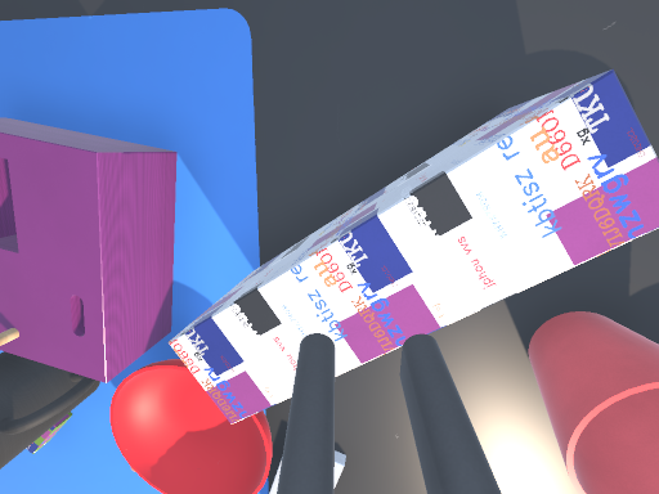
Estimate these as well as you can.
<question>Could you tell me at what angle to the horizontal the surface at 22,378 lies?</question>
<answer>89°</answer>
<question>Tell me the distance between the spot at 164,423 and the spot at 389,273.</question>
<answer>0.301m</answer>
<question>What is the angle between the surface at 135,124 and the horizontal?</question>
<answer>0°</answer>
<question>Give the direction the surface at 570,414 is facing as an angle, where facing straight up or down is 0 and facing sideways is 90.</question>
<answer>82°</answer>
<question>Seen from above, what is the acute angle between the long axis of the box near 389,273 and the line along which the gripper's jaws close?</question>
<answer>34°</answer>
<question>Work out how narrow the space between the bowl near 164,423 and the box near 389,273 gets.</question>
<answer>0.052m</answer>
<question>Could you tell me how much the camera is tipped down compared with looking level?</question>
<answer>71°</answer>
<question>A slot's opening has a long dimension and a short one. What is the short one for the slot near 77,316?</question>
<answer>0.010m</answer>
